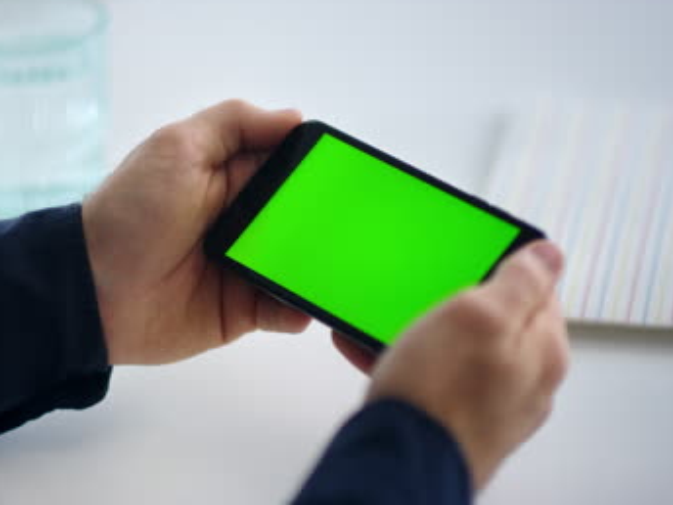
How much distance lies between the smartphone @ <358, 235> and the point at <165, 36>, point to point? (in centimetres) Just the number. 27.9
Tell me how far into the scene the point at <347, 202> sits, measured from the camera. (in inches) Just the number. 26.9
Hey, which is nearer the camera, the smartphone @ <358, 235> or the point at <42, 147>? smartphone @ <358, 235>
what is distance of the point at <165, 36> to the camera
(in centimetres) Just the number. 91.1
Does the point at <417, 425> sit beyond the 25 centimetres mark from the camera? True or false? True.
